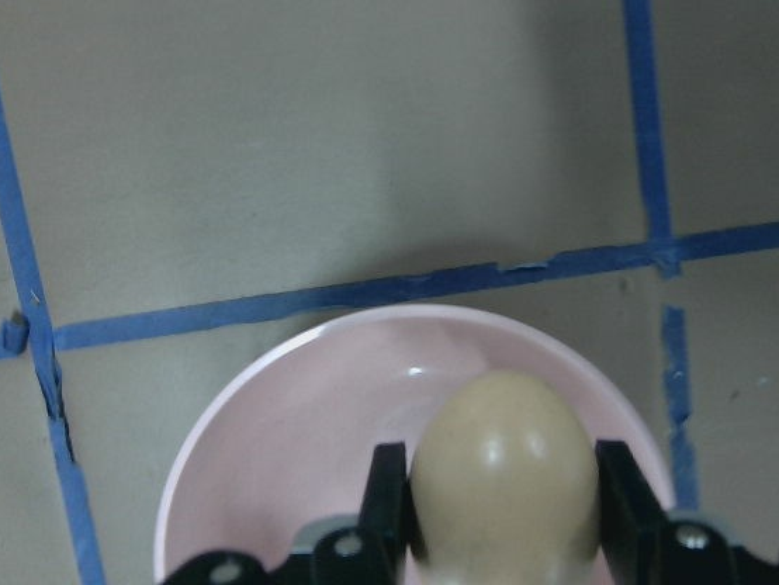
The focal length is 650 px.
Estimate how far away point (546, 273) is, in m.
0.245
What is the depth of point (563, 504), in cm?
13.8
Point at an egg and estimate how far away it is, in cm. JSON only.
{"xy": [505, 464], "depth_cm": 13.9}
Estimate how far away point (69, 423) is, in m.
0.250
